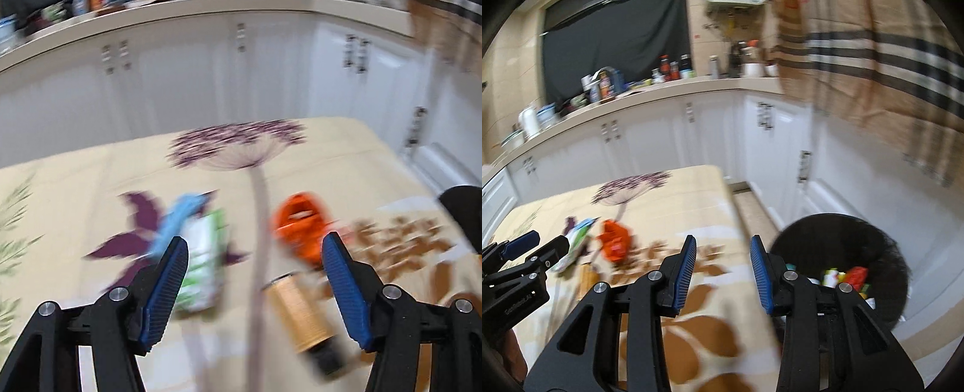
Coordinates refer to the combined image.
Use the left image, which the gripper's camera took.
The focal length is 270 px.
**Question:** how far is it the spot at pixel (175, 78) to the worktop located at (48, 187)
Report lengths in inches.
**Answer:** 31.3 inches

**Question:** how far is it the spot at pixel (388, 155) to the spot at pixel (301, 288)
Report lengths in inches.
**Answer:** 8.7 inches

**Question:** how far is it the spot at pixel (288, 60) to the spot at pixel (311, 387)
Report lengths in inches.
**Answer:** 43.7 inches

**Question:** how far is it the spot at pixel (157, 322) to the spot at pixel (401, 270)
Report lengths in inches.
**Answer:** 7.4 inches

**Question:** what's the gap in depth from the spot at pixel (388, 155) to the spot at pixel (175, 78)
Report lengths in inches.
**Answer:** 25.5 inches

**Question:** Checking: how far is the worktop located at (48, 187) from my camera right now? Report lengths in inches.
**Answer:** 11.0 inches

**Question:** The spot at pixel (288, 60) closer than the spot at pixel (401, 270)?
**Answer:** nope

